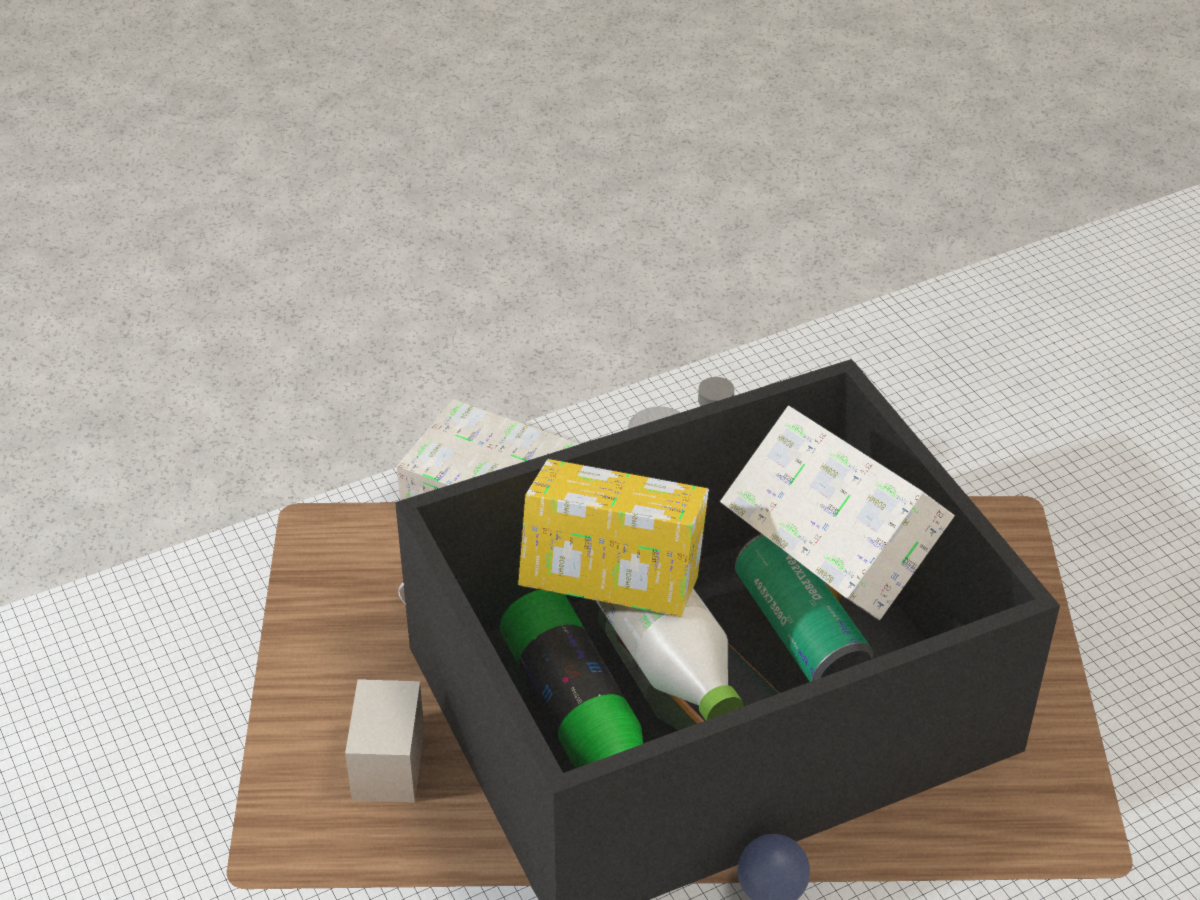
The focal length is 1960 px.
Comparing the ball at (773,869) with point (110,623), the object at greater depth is point (110,623).
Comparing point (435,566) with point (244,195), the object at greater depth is point (244,195).
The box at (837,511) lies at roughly 1.4 m from the camera.
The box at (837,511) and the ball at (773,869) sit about 0.3 m from each other.
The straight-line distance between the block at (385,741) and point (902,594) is 0.5 m.
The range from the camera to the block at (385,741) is 1.5 m.
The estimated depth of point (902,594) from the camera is 1.6 m.
